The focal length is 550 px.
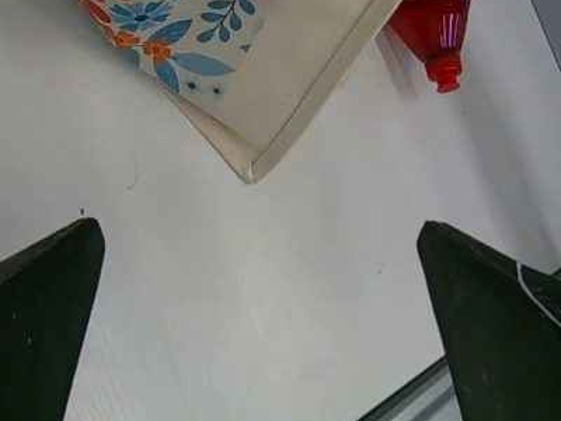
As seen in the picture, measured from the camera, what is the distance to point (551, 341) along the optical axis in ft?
0.272

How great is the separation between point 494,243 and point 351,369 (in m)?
0.218

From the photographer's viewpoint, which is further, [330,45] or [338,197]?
[338,197]

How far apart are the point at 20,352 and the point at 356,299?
33.2 cm

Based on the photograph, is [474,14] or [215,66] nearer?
[215,66]

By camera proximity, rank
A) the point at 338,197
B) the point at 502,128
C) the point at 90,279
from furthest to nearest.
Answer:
1. the point at 502,128
2. the point at 338,197
3. the point at 90,279

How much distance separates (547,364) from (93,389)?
0.869ft

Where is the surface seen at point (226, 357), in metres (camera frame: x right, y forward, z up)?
(-0.034, 0.346, -0.090)

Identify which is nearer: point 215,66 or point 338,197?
point 215,66

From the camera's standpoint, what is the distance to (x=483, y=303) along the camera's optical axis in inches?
4.31

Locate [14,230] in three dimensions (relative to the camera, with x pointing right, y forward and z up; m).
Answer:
(-0.142, 0.290, -0.011)

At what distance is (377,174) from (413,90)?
0.108 m

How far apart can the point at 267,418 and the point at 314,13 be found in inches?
9.71

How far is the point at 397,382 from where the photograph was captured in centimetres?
42.1

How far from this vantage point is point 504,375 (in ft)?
0.329

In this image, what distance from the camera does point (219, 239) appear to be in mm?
360

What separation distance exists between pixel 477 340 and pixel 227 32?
24.3cm

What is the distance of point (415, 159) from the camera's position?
19.29 inches

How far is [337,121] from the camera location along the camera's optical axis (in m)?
0.444

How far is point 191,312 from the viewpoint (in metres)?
0.338

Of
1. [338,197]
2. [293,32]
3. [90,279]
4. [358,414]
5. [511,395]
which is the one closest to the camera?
[511,395]

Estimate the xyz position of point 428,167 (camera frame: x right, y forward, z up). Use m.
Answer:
(0.134, 0.498, 0.039)

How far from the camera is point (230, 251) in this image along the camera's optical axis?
36.3 centimetres
